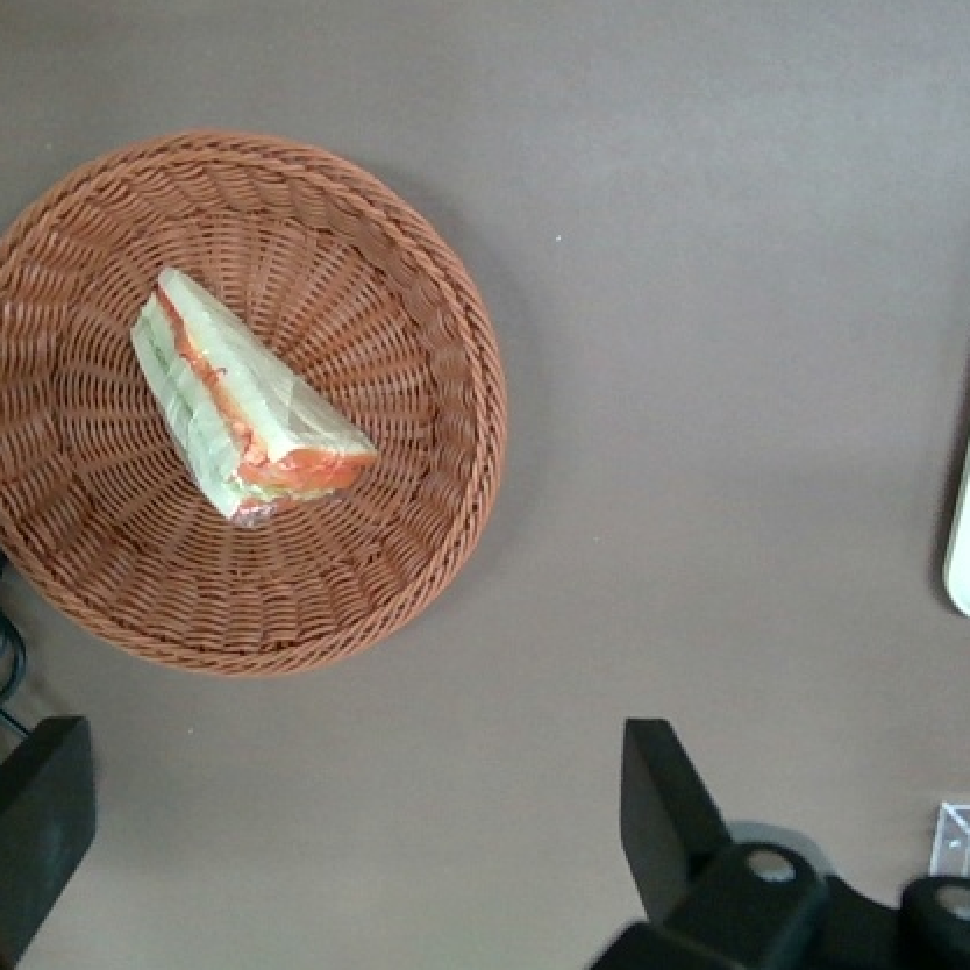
With the camera turning leftward, would whatever is at the centre of the current view leave the shot later or earlier than the sandwich? earlier
If the photo were mistakenly rotated 180 degrees and then flipped left-to-right, which side of centre would the sandwich be on, left or right? left
